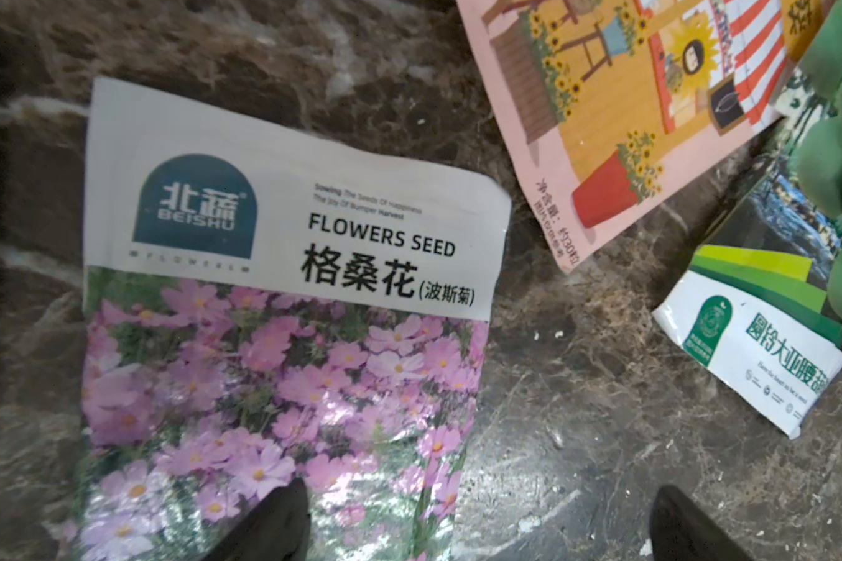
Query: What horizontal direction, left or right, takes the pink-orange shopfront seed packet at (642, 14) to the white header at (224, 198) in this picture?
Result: left
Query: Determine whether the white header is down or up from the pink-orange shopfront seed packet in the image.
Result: down
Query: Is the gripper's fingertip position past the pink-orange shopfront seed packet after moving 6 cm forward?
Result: nope
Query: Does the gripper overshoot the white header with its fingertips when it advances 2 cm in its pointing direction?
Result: nope
